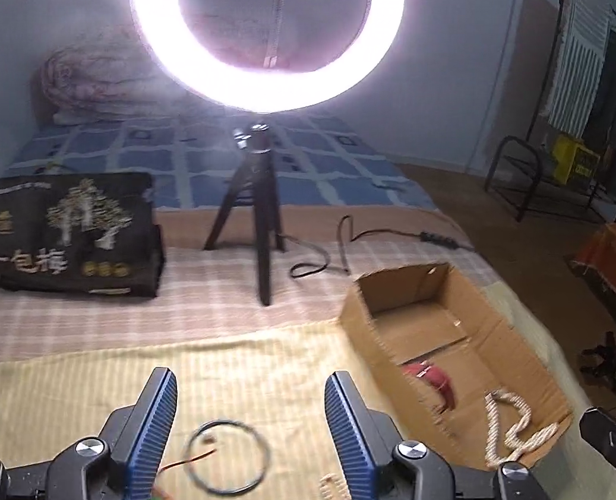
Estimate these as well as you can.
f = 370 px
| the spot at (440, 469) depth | 6.7 cm |
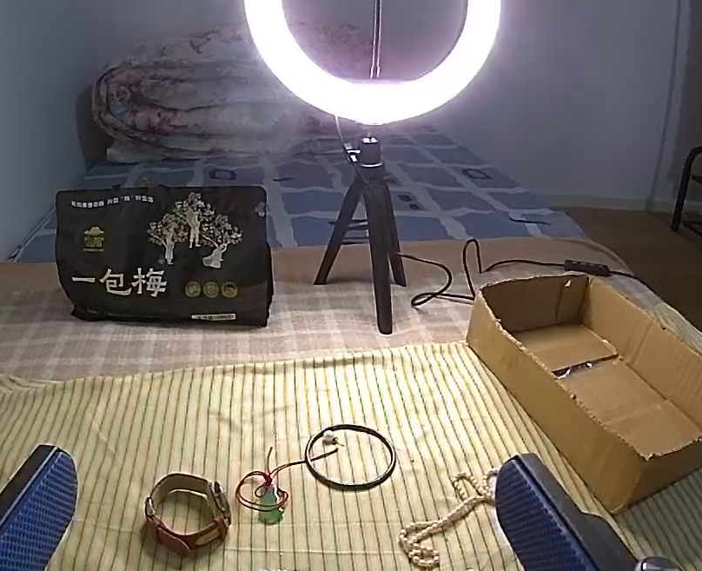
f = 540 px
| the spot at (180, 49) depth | 111.0 cm |
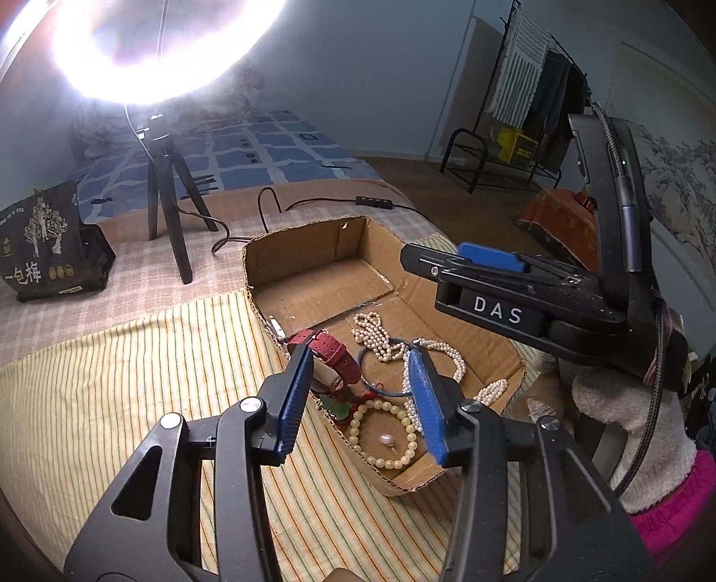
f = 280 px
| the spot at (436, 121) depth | 177.6 cm |
